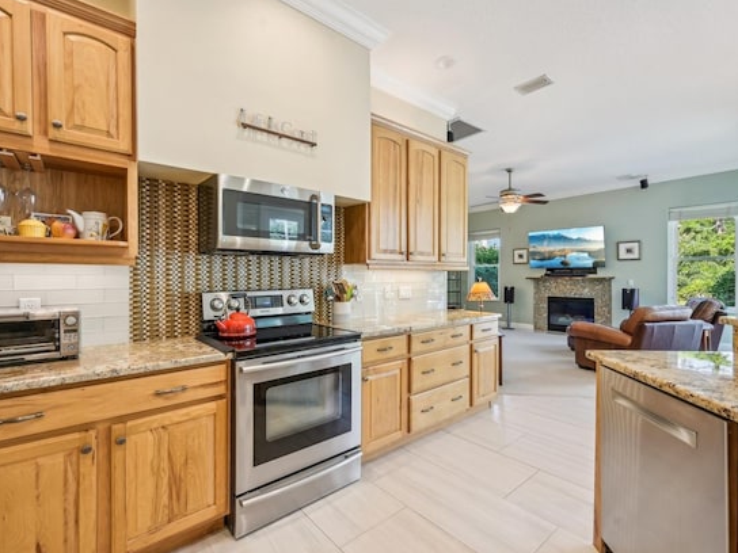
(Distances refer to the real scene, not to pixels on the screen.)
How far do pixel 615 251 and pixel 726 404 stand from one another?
7112mm

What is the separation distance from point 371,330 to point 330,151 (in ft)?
4.08

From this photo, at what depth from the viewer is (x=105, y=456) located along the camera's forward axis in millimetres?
1462

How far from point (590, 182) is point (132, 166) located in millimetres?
7478

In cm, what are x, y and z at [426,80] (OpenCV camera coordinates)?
(50, -172, 318)

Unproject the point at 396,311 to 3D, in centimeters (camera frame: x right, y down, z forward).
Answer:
(26, 32, 337)

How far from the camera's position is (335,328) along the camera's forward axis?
2.44 meters

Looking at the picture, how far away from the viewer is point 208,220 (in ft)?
6.97

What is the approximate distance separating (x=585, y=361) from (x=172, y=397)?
16.7 ft

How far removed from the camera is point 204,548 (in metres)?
1.71

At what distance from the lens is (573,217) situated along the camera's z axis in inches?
300

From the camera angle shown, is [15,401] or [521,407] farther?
[521,407]

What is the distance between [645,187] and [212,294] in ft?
24.9

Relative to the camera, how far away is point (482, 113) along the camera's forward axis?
3814mm

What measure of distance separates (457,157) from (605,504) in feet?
9.38

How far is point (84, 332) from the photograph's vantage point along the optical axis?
74.4 inches

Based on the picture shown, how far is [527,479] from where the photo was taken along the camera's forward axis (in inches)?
90.6

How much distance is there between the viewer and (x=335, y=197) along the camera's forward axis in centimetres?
258

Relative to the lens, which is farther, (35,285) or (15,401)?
(35,285)

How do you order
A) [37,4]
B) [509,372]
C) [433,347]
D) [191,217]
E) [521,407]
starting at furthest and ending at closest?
[509,372], [521,407], [433,347], [191,217], [37,4]

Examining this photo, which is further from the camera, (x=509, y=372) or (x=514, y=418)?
(x=509, y=372)

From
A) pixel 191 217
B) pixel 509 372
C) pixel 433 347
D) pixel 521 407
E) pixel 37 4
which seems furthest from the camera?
pixel 509 372

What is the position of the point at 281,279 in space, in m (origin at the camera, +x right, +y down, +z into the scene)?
(-0.63, 0.02, 2.60)
